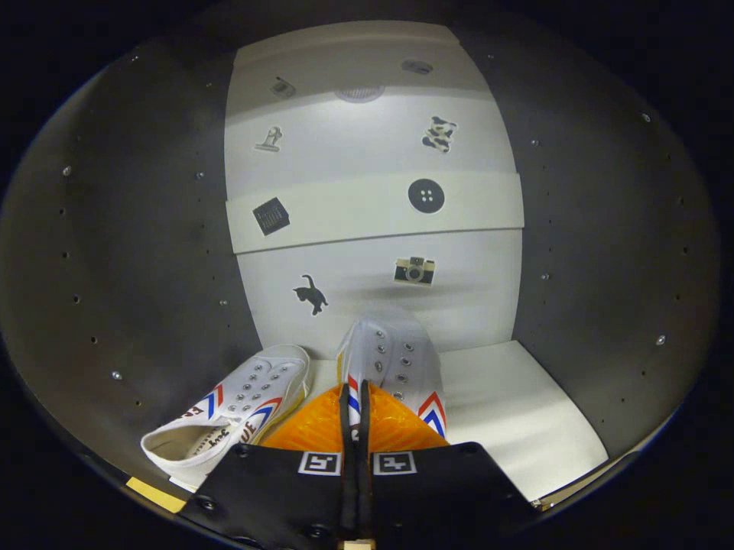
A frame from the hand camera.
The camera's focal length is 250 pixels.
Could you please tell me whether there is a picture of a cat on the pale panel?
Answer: Yes, there is.
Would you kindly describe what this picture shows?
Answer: A gripper with orange fingers is at a white sneaker with red and blue stripes, next to a similar sneaker, in front of a pale panel decorated with small pictures and flanked by dark walls.
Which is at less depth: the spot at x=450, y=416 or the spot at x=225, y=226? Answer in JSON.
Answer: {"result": "spot at x=450, y=416"}
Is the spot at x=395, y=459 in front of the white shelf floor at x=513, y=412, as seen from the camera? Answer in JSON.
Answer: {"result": true}
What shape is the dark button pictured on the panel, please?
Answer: The button is round.
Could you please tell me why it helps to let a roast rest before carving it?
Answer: Resting helps the meat hold on to its juices, so it stays moist when it is carved.
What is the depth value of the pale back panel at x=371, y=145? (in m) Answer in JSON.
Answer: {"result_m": 0.233}
